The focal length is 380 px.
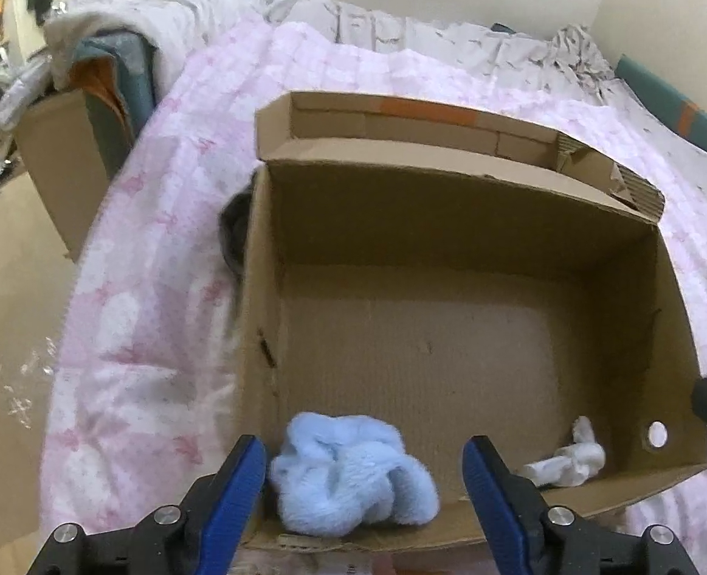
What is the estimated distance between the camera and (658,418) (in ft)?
0.64

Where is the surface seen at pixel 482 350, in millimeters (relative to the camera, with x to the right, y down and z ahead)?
(95, 44, 261)

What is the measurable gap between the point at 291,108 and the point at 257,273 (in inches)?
9.11

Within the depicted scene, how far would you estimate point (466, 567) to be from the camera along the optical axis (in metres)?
0.17

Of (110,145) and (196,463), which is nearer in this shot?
(196,463)

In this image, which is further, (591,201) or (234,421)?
(591,201)

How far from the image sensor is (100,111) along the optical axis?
1.144ft

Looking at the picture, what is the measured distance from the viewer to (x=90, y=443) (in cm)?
20.6

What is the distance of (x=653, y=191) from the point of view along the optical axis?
0.736 feet

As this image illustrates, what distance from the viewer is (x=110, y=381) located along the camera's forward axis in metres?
0.23

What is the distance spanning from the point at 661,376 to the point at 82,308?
48.4cm

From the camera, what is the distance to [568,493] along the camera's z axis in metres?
0.18

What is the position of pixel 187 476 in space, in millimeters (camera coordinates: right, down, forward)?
(-103, 112, 191)

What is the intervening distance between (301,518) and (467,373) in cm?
16.9

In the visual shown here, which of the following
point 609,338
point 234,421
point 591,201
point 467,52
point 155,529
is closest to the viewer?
point 155,529

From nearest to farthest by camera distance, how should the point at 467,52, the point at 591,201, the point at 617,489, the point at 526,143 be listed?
the point at 617,489 < the point at 591,201 < the point at 526,143 < the point at 467,52

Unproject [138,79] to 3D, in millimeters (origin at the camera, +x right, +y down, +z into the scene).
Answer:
(-257, -263, 350)

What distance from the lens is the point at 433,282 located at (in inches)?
11.13

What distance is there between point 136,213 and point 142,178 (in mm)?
49

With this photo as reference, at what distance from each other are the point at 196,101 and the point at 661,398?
575 mm

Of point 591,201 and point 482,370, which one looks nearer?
point 591,201

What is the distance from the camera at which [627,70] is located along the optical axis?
3.316 ft

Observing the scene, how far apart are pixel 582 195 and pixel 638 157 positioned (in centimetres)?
65.1
